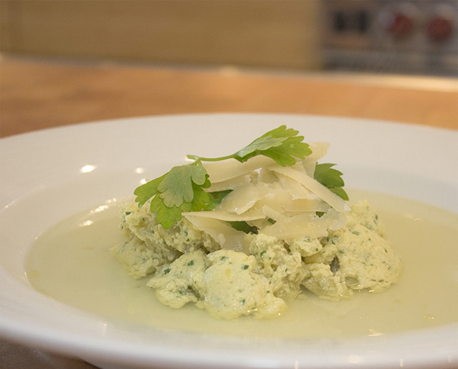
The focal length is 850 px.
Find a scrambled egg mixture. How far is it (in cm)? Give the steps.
Position in the image: (262, 254)
Edges: (113, 252), (386, 240)
Apparent span = √((386 − 113)² + (252 − 240)²) = 273 px
Physical span ≈ 11.1 cm
Depth = focal length × physical span / apparent span = 850 × 11.1 / 273 = 34.6 cm
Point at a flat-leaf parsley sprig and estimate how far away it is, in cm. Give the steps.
Position in the image: (198, 180)
Edges: (139, 204), (308, 145)
Apparent span = √((308 − 139)² + (204 − 145)²) = 179 px
Physical span ≈ 7.3 cm
Depth = focal length × physical span / apparent span = 850 × 7.3 / 179 = 34.7 cm
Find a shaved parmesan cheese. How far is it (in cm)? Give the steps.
Position in the image: (305, 226)
Edges: (260, 232), (345, 219)
Apparent span = √((345 − 260)² + (232 − 219)²) = 86 px
Physical span ≈ 3.5 cm
Depth = focal length × physical span / apparent span = 850 × 3.5 / 86 = 34.6 cm
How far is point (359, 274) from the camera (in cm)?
34.6
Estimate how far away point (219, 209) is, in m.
0.350
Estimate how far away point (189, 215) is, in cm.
34.1
